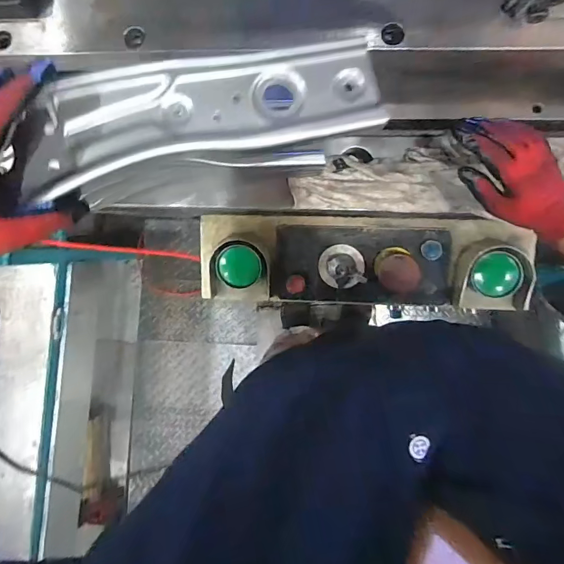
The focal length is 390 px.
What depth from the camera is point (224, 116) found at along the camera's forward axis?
29.5cm

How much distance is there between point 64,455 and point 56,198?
1.003m

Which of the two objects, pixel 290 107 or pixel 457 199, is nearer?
pixel 290 107

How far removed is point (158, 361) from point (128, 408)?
233 mm

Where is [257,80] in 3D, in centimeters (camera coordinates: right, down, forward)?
(-2.0, -16.6, 29.4)

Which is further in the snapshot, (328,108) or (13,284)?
(13,284)

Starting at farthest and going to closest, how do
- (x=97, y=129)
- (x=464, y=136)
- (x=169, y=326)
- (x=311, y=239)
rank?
(x=169, y=326)
(x=311, y=239)
(x=464, y=136)
(x=97, y=129)

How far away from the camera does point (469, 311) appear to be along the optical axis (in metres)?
0.711

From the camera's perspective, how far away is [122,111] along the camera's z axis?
29.1cm

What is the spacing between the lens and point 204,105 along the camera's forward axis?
294mm

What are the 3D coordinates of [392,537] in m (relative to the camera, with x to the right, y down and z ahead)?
(0.046, 0.105, 0.191)

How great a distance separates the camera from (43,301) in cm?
99.4

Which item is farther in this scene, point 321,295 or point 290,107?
point 321,295

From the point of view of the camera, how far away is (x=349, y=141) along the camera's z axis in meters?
0.580

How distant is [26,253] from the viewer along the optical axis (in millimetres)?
907

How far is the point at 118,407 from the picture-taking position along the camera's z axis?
1.635 meters

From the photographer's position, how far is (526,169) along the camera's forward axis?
0.432m

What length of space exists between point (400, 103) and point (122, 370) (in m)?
1.427

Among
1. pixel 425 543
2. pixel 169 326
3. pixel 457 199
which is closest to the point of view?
pixel 425 543

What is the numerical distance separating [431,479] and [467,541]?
0.024 metres

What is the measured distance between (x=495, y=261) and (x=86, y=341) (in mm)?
1029

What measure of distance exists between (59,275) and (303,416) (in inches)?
37.24

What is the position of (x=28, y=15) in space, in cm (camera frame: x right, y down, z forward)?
(-25.6, -26.8, 34.1)
